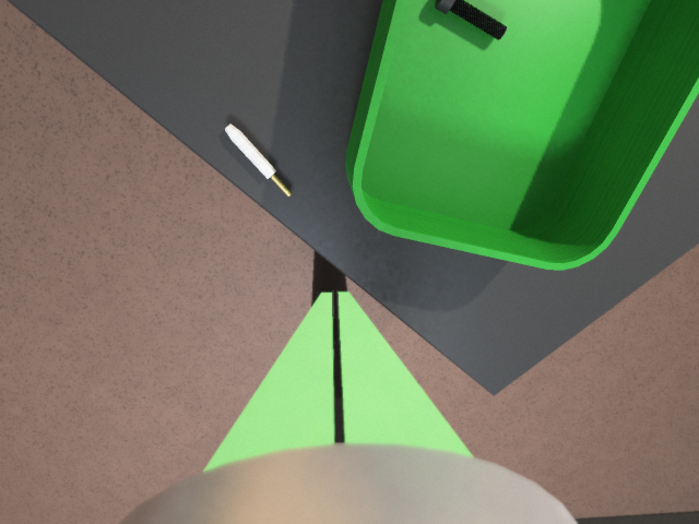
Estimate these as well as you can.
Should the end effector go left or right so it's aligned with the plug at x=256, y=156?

Should be left.

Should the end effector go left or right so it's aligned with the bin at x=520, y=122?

Should be right.

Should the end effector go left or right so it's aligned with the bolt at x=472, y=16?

Should be right.

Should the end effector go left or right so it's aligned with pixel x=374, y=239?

Should be right.

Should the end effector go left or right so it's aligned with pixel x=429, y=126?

Should be right.

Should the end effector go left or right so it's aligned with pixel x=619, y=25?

Should be right.

